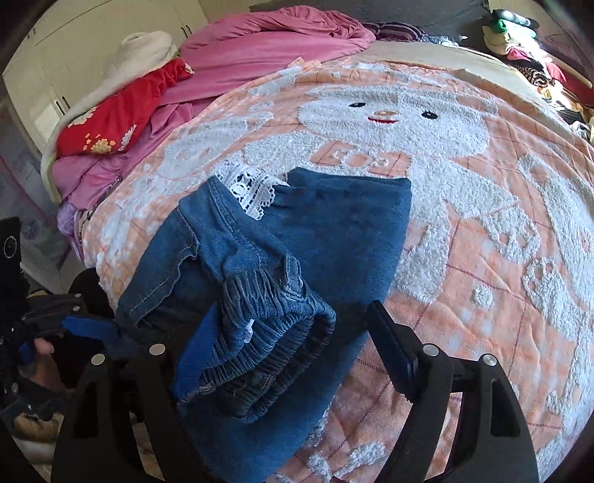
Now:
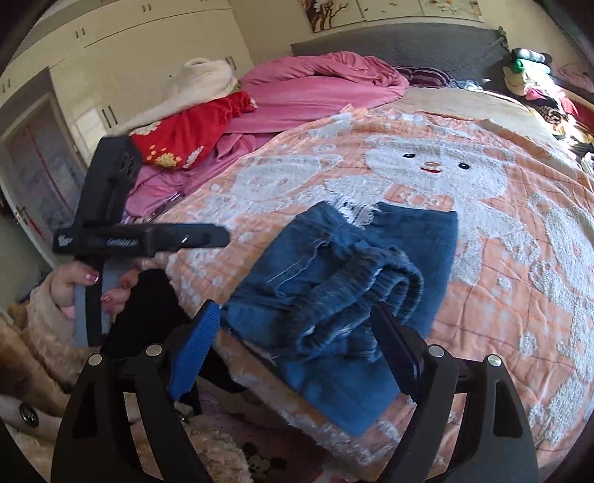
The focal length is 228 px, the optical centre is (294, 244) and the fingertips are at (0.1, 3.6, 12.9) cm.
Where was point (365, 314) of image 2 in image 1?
[236, 372]
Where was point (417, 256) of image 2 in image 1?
[335, 259]
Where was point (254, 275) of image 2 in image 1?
[127, 294]
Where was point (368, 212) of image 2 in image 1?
[269, 188]
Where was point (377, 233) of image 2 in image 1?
[279, 220]
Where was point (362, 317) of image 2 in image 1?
[231, 376]
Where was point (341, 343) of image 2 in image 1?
[210, 397]
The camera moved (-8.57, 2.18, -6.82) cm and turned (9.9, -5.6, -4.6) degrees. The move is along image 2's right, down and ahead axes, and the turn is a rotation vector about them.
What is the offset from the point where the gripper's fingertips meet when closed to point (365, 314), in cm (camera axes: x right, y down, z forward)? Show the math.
Match in image 1: (236, 372)
Lens distortion: too large to triangulate
Depth by eye ≈ 16.0 cm
Right of the camera ≈ 5.3 cm
Down from the camera ≈ 5.2 cm
Offset = (right, down, depth) − fingertips = (5.3, 5.2, 16.0) − (0.1, 3.6, 12.9) = (5.2, 1.6, 3.1) cm
Between the fingers? no
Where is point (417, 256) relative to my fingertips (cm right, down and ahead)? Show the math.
Match in image 1: (335, 259)
Lens distortion: too large to triangulate
Depth by eye ≈ 19.8 cm
Right of the camera ≈ 11.9 cm
Down from the camera ≈ 1.1 cm
Offset = (right, down, depth) − fingertips = (11.9, 1.1, 19.8) − (0.1, 3.6, 12.9) = (11.8, -2.5, 6.9) cm
Between the fingers? no
